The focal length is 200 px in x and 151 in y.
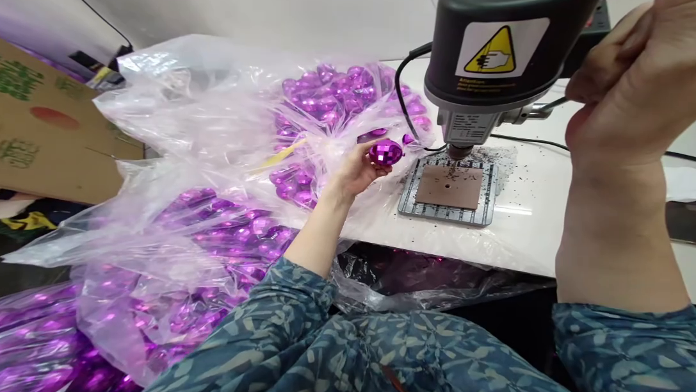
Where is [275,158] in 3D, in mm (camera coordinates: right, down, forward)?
(-132, -90, 402)

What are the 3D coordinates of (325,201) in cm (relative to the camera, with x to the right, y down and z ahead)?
(-3.5, 1.2, 33.4)

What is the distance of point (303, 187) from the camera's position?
0.481m

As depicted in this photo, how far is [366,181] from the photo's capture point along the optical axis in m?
0.355

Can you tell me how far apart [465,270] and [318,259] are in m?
0.392

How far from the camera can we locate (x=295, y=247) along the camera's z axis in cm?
32.9

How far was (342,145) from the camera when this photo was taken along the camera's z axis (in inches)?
16.03

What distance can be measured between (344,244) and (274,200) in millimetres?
209

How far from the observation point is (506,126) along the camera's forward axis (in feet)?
1.400

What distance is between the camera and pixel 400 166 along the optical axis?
429 mm

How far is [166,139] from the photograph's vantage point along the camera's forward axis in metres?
0.374

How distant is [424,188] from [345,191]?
0.166 meters

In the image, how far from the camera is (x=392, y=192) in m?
0.415

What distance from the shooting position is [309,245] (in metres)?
0.327

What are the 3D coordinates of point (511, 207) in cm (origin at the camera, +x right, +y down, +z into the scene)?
(30.6, 2.8, 34.4)
